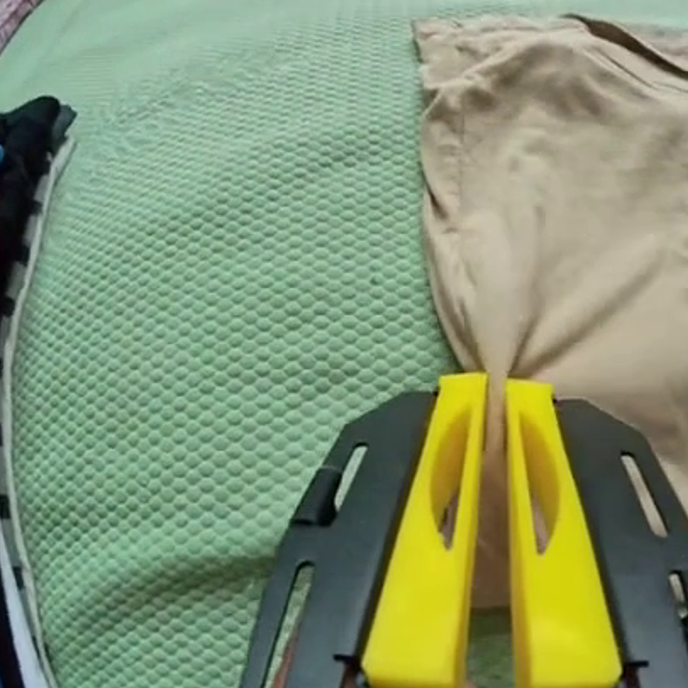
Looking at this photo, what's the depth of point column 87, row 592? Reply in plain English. The camera is separated from point column 87, row 592 by 7.6 in.
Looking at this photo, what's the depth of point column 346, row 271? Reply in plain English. The camera is separated from point column 346, row 271 by 8.5 in.
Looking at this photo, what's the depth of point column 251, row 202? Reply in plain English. The camera is separated from point column 251, row 202 by 9.5 in.
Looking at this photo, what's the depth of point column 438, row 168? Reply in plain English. The camera is separated from point column 438, row 168 by 9.2 in.
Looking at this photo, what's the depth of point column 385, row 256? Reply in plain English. The camera is separated from point column 385, row 256 by 8.4 in.
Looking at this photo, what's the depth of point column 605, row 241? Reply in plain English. The camera is separated from point column 605, row 241 by 8.1 in.
